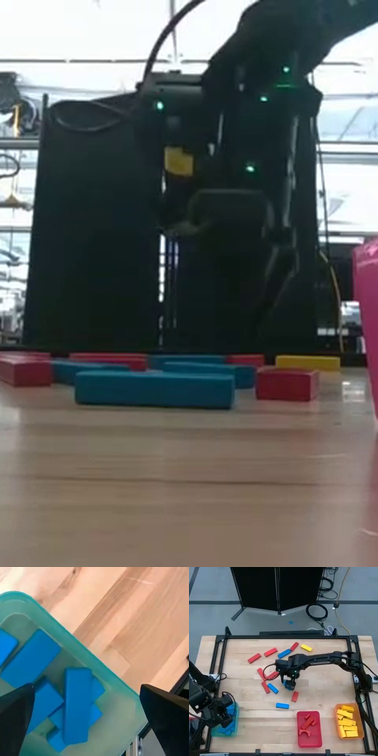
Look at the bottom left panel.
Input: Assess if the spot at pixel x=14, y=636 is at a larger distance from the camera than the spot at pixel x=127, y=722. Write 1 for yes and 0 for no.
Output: 0
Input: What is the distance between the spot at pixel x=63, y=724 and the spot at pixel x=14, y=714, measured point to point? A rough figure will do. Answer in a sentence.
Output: It's about 5 in.
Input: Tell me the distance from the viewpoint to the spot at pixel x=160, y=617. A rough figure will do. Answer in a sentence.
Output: Its depth is about 10 in.
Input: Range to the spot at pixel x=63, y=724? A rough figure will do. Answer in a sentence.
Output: That's 8 in.
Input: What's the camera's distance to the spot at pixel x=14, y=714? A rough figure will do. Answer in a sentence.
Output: Its depth is about 3 in.
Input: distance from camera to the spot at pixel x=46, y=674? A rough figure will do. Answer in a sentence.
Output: It's roughly 8 in from the lens.
